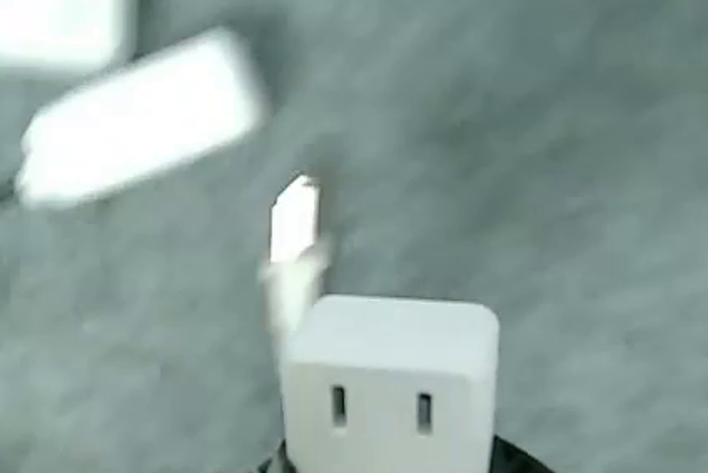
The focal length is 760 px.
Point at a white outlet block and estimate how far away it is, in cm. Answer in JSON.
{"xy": [388, 380], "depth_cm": 10.7}
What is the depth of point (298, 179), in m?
0.180
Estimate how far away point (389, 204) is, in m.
0.183
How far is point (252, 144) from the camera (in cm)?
17.7
